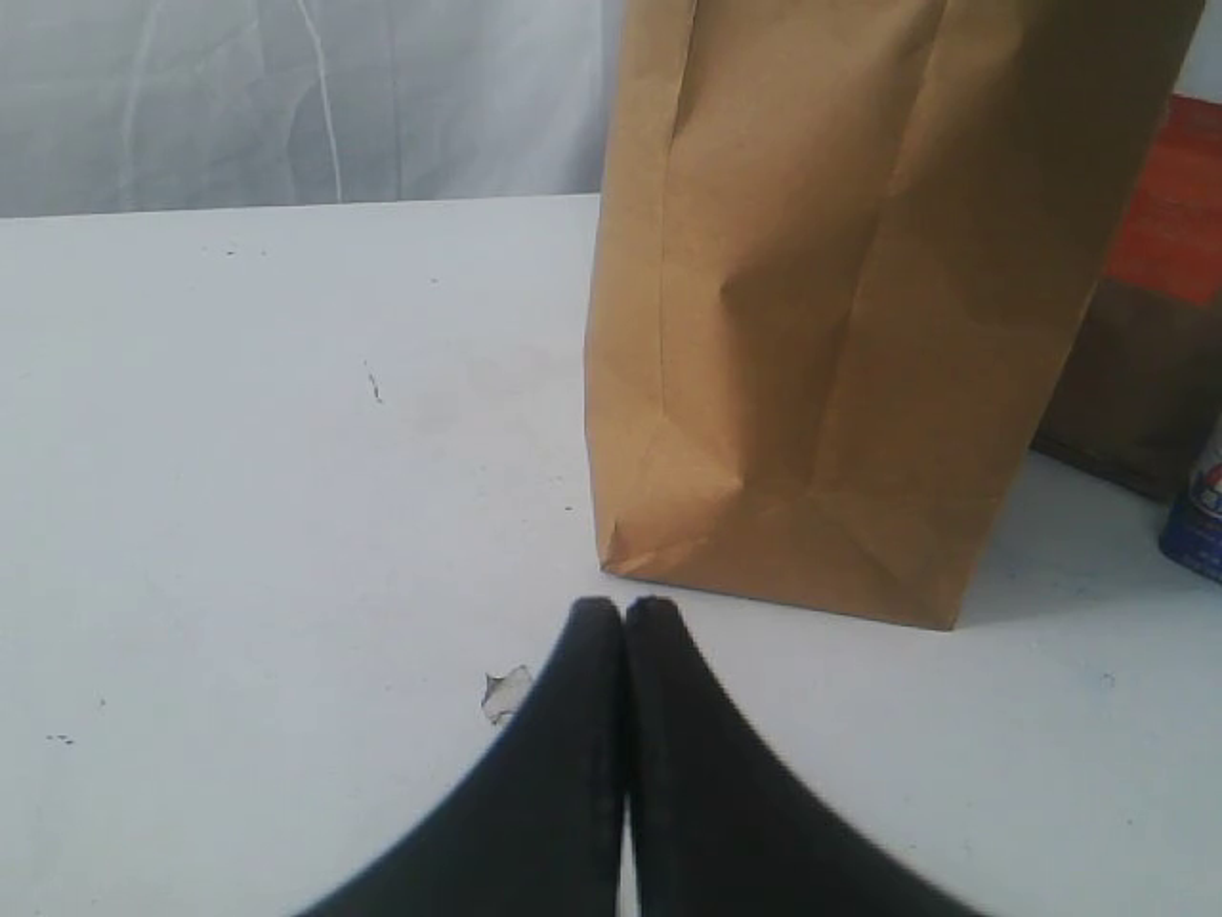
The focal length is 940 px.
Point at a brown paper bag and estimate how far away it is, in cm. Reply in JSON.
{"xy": [863, 195], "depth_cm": 27.2}
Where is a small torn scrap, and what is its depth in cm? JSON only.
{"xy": [506, 692], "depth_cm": 33.0}
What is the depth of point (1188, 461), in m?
0.450
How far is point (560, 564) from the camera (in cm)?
38.9
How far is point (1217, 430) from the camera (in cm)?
40.3
